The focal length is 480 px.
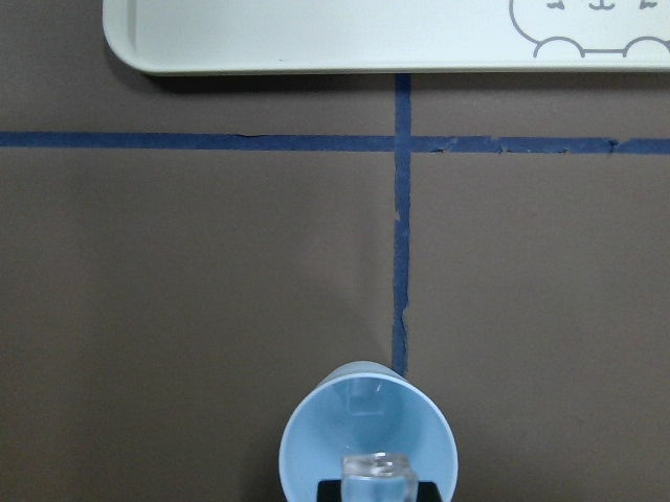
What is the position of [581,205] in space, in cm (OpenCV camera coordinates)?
(14.8, -2.7, 29.2)

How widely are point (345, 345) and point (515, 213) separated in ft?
0.43

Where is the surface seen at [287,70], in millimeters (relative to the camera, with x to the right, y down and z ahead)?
(-30, -109, 294)

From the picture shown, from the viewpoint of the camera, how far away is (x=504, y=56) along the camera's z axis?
0.30 metres

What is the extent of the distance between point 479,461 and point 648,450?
100 millimetres

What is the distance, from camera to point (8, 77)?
306 mm

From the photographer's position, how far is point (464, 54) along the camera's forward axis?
297mm

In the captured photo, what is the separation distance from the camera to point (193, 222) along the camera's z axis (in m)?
0.30

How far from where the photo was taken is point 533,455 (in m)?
0.29

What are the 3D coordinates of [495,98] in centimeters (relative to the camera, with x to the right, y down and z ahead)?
(9.7, -9.2, 29.6)

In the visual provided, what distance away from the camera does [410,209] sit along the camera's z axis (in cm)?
29.5

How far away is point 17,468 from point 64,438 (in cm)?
3.5

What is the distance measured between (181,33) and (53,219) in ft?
0.46

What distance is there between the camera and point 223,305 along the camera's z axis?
0.30 meters

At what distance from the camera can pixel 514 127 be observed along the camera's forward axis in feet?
0.97

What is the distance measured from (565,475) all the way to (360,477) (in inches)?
7.94

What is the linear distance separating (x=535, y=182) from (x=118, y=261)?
10.22 inches

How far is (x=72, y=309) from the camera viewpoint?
0.980ft
